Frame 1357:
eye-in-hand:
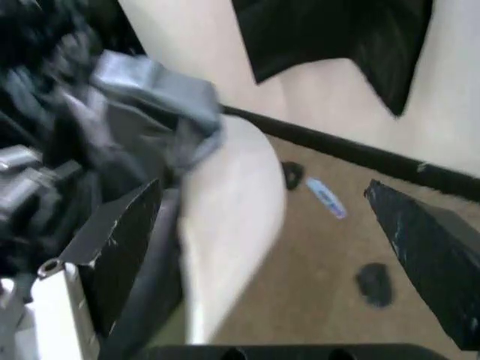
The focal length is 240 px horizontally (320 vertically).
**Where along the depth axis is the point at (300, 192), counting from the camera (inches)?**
23.5

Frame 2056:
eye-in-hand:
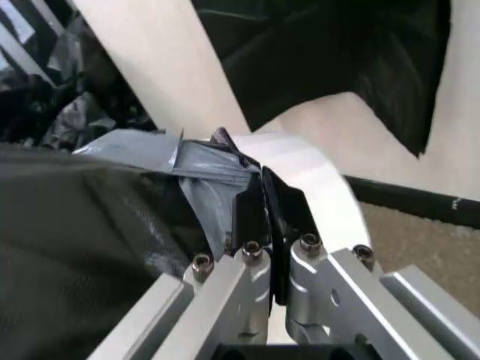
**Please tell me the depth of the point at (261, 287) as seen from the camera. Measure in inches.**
3.4

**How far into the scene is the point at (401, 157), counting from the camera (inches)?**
16.1

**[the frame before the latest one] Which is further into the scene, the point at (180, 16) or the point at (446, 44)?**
point at (180, 16)

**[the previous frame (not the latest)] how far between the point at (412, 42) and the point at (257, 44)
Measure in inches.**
9.3

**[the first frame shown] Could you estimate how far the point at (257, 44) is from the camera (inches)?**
16.9

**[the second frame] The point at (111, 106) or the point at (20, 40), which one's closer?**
point at (111, 106)

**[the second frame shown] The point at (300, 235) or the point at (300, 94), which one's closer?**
point at (300, 235)

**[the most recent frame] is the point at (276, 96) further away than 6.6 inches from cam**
Yes

